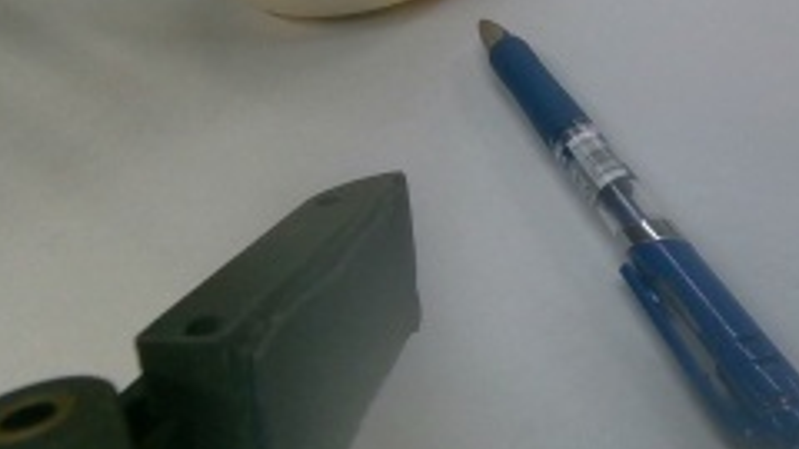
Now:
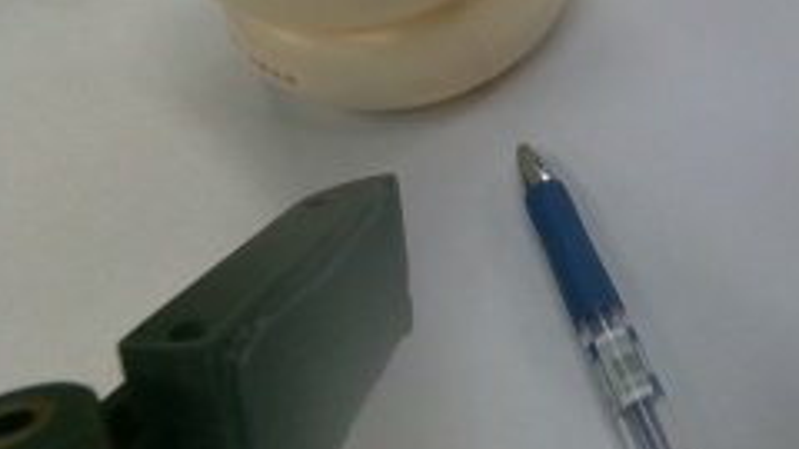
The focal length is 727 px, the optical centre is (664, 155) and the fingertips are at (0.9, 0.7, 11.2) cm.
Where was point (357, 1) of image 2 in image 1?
out of view
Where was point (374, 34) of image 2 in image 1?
out of view
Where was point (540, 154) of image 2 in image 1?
[502, 25]
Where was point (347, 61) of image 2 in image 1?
out of view
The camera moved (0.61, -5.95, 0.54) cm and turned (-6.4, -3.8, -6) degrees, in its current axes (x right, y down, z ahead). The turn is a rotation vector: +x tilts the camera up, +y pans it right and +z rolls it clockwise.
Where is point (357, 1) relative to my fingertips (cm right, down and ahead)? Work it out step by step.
Same point in image 1: out of view, so can't triangulate
Estimated depth ≈ 16.9 cm
Right of the camera = (x − centre x) × depth / focal length = (357 − 664) × 16.9 / 727 = -7.1 cm
Down from the camera = (y − centre y) × depth / focal length = (1 − 155) × 16.9 / 727 = -3.6 cm
From the fingertips = (right, down, depth) − fingertips = (-7.1, -3.6, 16.9) − (0.9, 0.7, 11.2) = (-8.0, -4.3, 5.7) cm
If I closed now, would that point be between the fingertips? no
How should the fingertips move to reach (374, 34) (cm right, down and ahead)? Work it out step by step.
Same point in image 1: out of view, so can't triangulate
Estimated depth ≈ 18.2 cm
Right of the camera = (x − centre x) × depth / focal length = (374 − 664) × 18.2 / 727 = -7.3 cm
Down from the camera = (y − centre y) × depth / focal length = (34 − 155) × 18.2 / 727 = -3.0 cm
From the fingertips = (right, down, depth) − fingertips = (-7.3, -3.0, 18.2) − (0.9, 0.7, 11.2) = (-8.2, -3.7, 7.0) cm
If I closed now, would that point be between the fingertips? no
